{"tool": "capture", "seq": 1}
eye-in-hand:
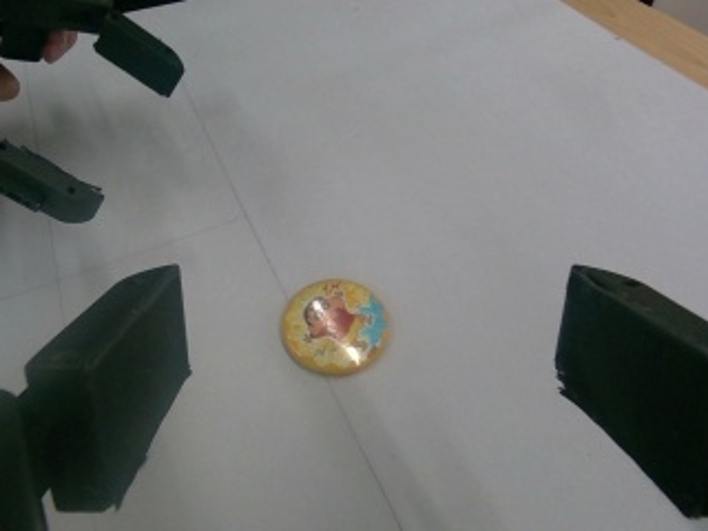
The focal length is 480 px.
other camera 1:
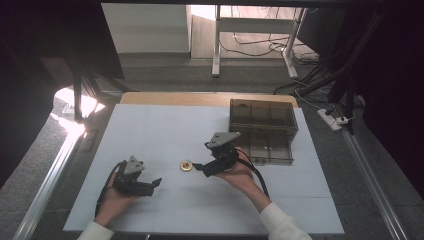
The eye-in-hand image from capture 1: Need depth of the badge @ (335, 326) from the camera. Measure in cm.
Roughly 19.7 centimetres.
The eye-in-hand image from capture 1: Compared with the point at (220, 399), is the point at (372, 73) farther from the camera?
yes
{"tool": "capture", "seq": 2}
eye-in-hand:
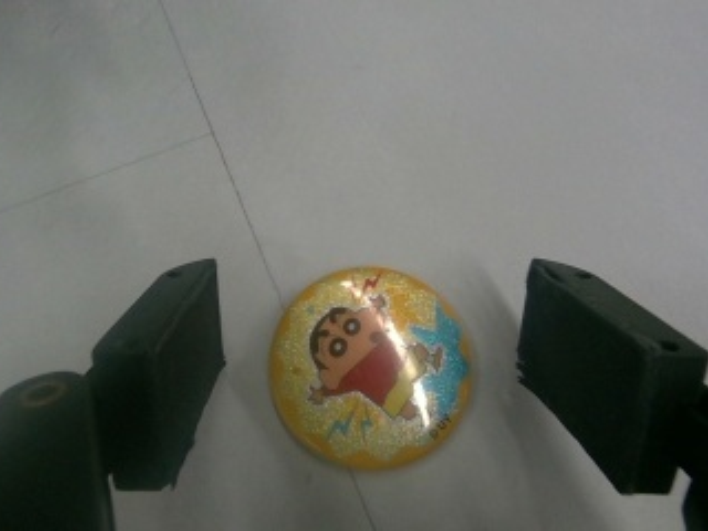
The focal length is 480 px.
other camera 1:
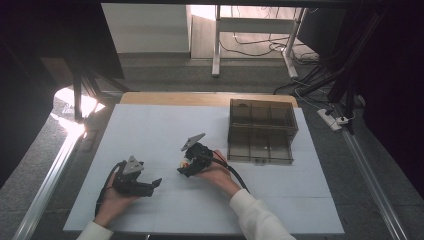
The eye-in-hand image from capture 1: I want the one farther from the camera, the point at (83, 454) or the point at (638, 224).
The farther one is the point at (638, 224).
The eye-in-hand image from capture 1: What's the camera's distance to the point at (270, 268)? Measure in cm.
22.1 centimetres from the camera.
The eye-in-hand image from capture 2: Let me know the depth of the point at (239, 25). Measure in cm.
About 14.9 centimetres.
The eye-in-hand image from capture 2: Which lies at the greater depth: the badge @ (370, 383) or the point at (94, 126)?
The more distant is the point at (94, 126).
